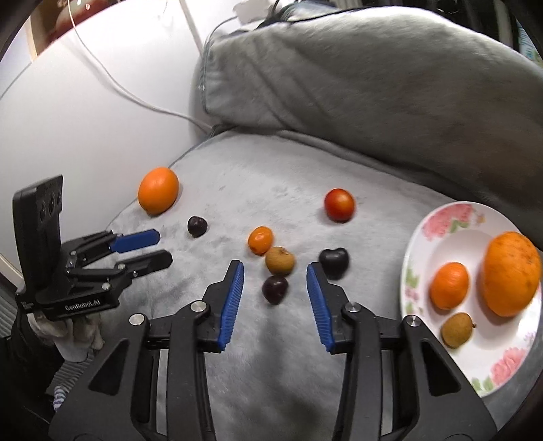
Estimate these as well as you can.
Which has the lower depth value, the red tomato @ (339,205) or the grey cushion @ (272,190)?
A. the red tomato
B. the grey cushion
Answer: A
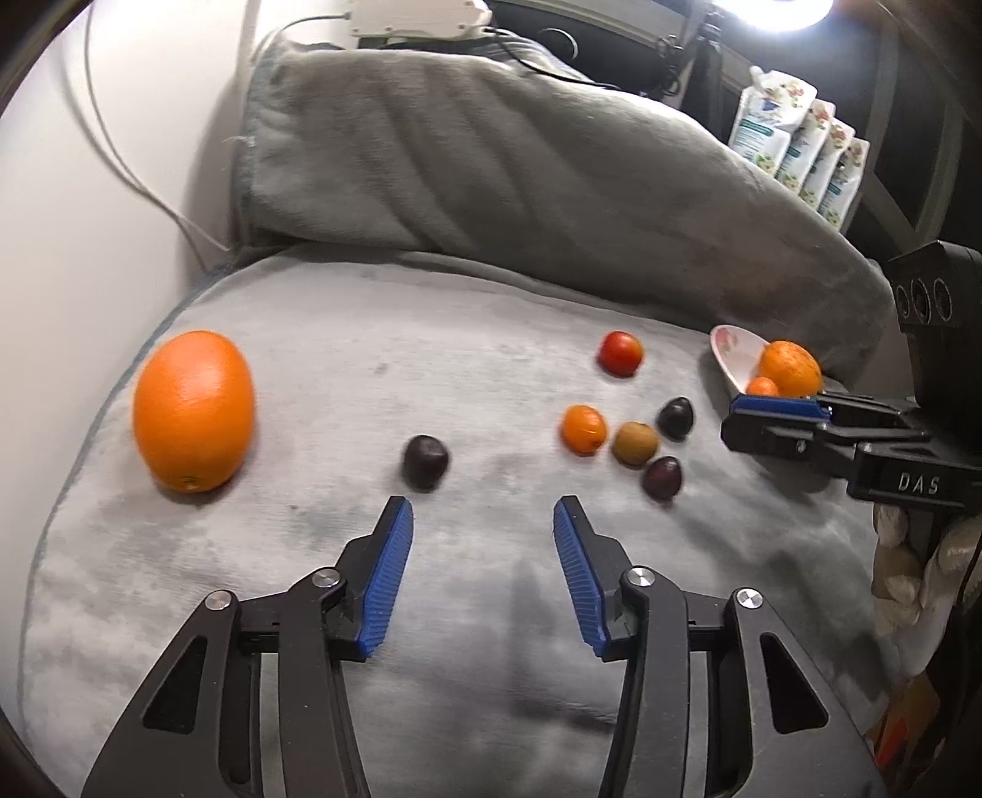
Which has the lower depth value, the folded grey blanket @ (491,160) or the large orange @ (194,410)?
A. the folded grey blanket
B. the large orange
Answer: B
